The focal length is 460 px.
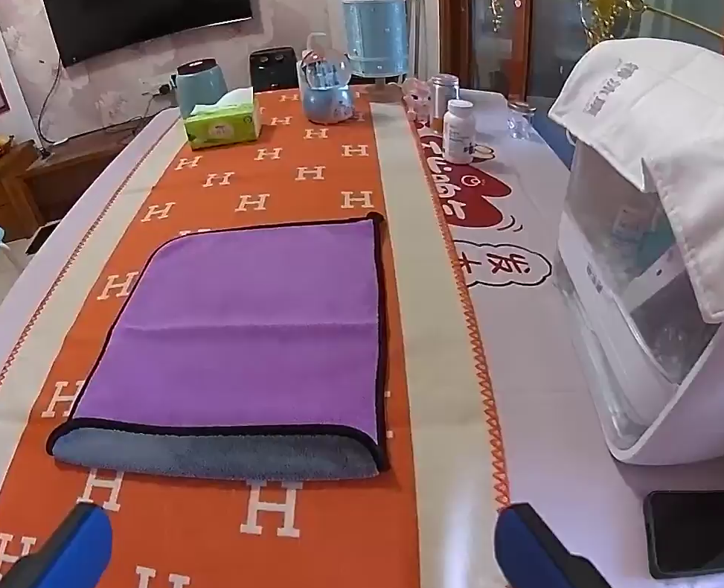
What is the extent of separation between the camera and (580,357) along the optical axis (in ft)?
1.342

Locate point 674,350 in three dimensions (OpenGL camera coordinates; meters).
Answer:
(0.216, -0.028, -0.258)

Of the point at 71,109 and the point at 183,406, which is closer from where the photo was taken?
the point at 183,406

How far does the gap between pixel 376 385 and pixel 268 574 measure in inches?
7.03

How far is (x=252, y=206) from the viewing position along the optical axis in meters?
0.628

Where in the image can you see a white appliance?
(696, 278)

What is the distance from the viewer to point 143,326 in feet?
1.459

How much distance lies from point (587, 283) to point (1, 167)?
270.0 centimetres

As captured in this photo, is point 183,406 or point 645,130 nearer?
point 645,130

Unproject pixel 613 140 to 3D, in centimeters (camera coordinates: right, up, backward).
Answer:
(17.8, 11.4, -27.5)

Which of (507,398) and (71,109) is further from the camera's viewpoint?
(71,109)

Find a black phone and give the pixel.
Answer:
[708, 531]

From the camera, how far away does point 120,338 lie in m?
0.433

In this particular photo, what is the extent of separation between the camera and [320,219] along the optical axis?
59.3 cm

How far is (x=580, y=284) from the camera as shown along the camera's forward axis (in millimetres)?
365

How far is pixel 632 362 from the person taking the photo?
11.02 inches

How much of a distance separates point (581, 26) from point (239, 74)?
6.482 ft

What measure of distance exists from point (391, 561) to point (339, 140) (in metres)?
0.703

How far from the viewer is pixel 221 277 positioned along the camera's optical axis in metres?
0.502
